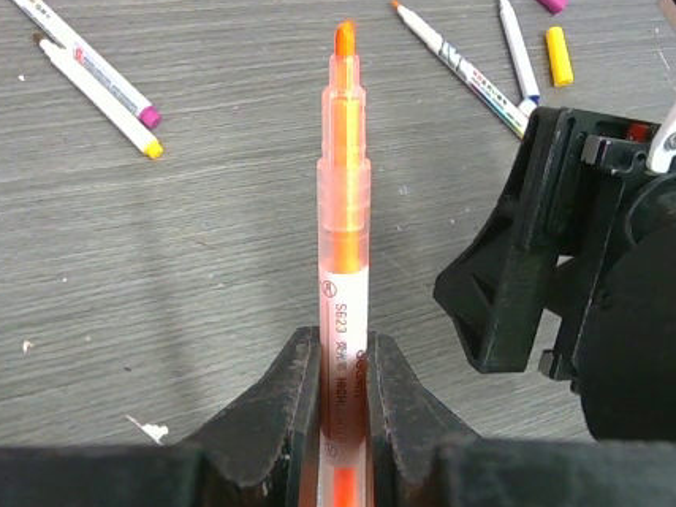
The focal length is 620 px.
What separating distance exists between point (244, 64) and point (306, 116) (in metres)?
0.04

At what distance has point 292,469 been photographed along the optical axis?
81mm

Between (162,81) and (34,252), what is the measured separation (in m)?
0.11

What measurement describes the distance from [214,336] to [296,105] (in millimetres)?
139

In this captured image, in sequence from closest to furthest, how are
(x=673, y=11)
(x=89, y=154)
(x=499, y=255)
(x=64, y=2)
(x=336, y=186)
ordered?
(x=336, y=186)
(x=673, y=11)
(x=499, y=255)
(x=89, y=154)
(x=64, y=2)

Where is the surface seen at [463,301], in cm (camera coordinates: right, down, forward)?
(5.5, 2.1, 27.4)

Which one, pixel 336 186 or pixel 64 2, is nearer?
pixel 336 186

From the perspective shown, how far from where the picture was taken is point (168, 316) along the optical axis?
0.984ft

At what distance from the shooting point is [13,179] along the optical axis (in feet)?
0.98

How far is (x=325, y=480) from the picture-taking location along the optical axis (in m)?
0.14

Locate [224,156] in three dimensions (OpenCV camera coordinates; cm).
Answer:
(-6.1, -5.2, 33.3)

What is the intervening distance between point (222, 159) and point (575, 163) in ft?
0.62

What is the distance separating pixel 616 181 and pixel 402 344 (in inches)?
6.32

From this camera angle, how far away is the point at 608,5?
17.91 inches

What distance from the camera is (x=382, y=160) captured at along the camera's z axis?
1.180 ft

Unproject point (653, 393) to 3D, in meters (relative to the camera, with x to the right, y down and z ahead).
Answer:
(0.081, 0.036, 0.157)

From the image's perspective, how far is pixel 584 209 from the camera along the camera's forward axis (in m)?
0.21

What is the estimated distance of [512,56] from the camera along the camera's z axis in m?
0.41

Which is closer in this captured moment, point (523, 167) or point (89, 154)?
point (523, 167)

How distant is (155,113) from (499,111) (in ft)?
0.68

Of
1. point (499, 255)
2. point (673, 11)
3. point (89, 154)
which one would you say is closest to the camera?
point (673, 11)

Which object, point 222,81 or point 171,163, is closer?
point 171,163

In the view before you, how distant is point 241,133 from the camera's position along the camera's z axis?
1.114ft
